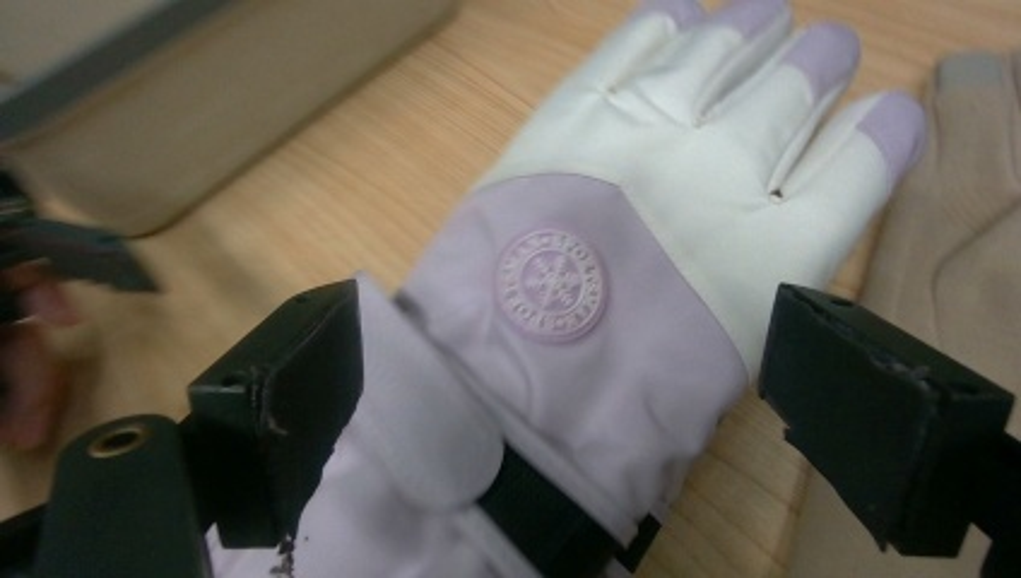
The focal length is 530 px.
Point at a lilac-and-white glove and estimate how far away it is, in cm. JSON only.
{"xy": [627, 242], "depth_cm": 13.3}
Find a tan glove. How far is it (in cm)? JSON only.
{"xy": [952, 229], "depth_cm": 18.2}
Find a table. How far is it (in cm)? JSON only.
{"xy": [364, 181], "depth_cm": 26.4}
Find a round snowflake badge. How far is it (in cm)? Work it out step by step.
Location: (550, 287)
Edges: (551, 229), (551, 340)
Size in pixels = 340 − 229 = 111 px
True size ≈ 2.9 cm
Distance from the camera = focal length × true size ÷ size in pixels = 530 × 2.9 ÷ 111 = 13.8 cm
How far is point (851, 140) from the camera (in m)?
0.139
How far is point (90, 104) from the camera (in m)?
0.212
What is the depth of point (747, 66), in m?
0.158
